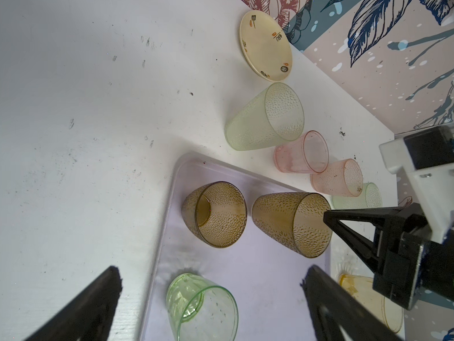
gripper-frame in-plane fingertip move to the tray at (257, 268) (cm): right by 8.2, down by 22.0
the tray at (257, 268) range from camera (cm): 34.2
